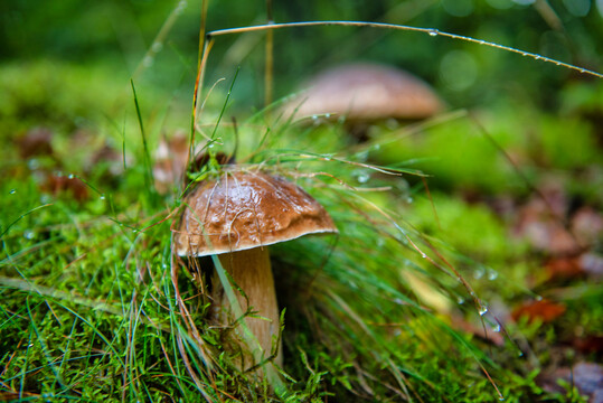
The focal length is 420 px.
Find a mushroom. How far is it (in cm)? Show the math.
Location: (246, 241)
Edges: (242, 368), (246, 171)
Size in pixels = √((246 − 242)² + (368 − 171)²) = 197 px
Physical size ≈ 10.2 cm
Depth = focal length × physical size / size in pixels = 420 × 10.2 / 197 = 21.7 cm
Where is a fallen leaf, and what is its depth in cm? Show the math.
Location: (539, 310)
Edges: (511, 314), (565, 309)
Size in pixels = √((565 − 511)² + (314 − 309)²) = 54 px
Physical size ≈ 4.8 cm
Depth = focal length × physical size / size in pixels = 420 × 4.8 / 54 = 37.3 cm
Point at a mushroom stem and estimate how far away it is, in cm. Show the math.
Location: (256, 299)
Edges: (241, 251), (257, 363)
Size in pixels = √((257 − 241)² + (363 − 251)²) = 113 px
Physical size ≈ 6.4 cm
Depth = focal length × physical size / size in pixels = 420 × 6.4 / 113 = 23.8 cm
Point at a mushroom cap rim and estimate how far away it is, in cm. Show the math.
Location: (250, 245)
Edges: (179, 255), (338, 231)
Size in pixels = √((338 − 179)² + (255 − 231)²) = 161 px
Physical size ≈ 8.1 cm
Depth = focal length × physical size / size in pixels = 420 × 8.1 / 161 = 21.1 cm
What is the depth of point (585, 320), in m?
0.360
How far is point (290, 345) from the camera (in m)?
0.266
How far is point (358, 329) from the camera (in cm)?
28.7
